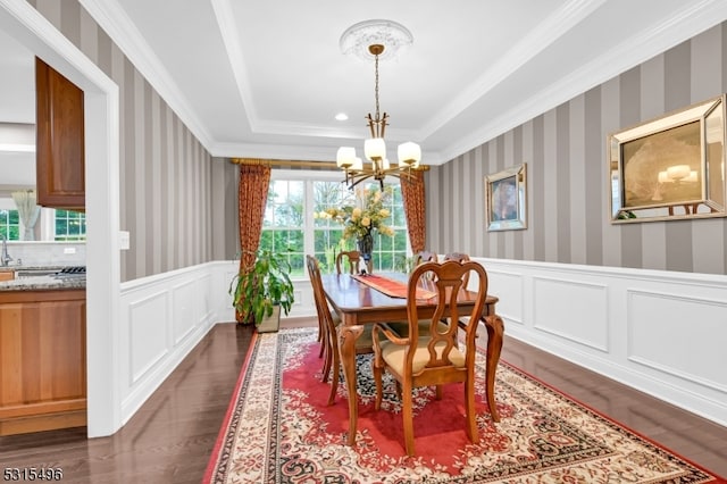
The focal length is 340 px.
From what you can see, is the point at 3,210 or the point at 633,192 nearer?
the point at 633,192

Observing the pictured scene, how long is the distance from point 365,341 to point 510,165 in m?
2.85

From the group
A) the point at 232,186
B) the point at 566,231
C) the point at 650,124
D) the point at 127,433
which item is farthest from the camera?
the point at 232,186

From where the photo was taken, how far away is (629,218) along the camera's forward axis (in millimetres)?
2648

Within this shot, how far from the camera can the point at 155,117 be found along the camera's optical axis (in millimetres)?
2834

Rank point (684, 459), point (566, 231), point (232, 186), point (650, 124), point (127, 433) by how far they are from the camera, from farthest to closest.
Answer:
1. point (232, 186)
2. point (566, 231)
3. point (650, 124)
4. point (127, 433)
5. point (684, 459)

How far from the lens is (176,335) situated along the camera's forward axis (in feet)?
10.6

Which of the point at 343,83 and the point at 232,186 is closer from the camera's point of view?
the point at 343,83

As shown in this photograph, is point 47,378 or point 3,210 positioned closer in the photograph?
point 47,378

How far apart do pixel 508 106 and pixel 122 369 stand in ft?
13.7

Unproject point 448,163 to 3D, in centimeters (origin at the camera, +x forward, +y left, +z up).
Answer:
(543, -135, 126)

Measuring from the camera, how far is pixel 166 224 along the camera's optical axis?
3.07m

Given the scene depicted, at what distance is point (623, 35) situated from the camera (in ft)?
8.18

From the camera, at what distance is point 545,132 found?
349 centimetres

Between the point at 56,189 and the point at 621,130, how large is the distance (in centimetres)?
405

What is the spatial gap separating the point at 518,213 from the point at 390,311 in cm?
260

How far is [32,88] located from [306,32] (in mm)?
2884

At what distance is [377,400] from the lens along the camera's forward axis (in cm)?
222

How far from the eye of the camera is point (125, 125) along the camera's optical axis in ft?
7.62

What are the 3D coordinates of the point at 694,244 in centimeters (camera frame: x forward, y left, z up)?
(225, -219, -2)

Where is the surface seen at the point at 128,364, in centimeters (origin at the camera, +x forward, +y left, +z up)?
(226, 156, -81)

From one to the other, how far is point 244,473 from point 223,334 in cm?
282

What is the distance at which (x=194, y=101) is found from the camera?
3.47m
